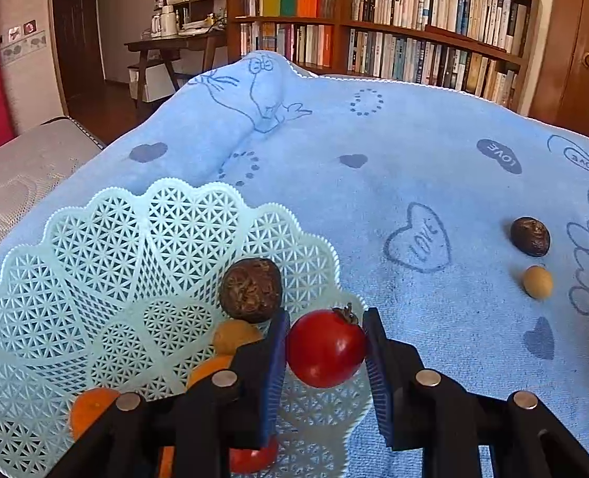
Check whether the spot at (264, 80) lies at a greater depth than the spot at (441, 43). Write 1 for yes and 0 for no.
0
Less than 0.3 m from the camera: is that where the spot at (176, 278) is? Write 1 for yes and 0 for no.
1
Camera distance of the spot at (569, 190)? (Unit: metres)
0.305 m
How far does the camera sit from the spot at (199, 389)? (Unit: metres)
0.073 m
